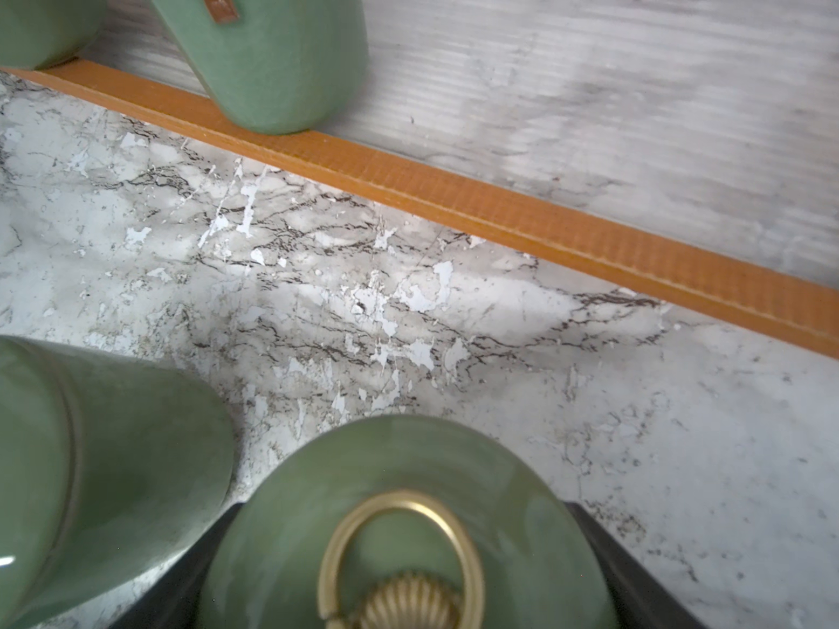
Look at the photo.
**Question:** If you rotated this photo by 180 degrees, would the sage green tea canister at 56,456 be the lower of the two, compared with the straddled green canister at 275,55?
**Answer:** No.

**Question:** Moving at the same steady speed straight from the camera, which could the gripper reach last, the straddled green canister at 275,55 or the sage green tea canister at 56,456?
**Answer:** The straddled green canister.

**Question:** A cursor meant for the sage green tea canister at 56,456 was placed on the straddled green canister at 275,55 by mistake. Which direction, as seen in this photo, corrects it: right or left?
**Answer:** Left.

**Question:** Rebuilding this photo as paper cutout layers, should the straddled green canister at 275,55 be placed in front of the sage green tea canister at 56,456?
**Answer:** No.

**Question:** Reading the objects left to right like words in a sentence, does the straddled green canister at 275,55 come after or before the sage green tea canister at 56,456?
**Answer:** After.

